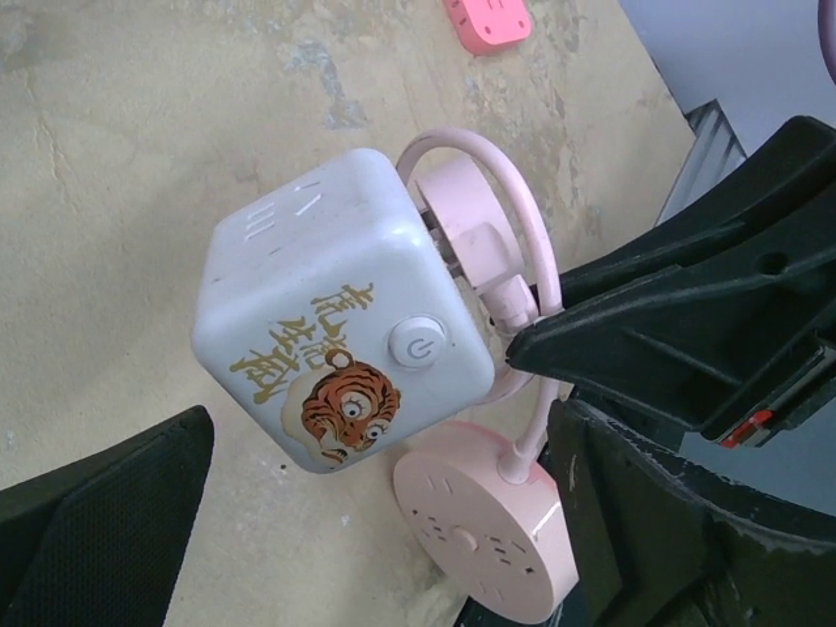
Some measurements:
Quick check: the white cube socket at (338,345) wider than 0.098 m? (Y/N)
N
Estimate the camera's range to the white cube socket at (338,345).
0.122 m
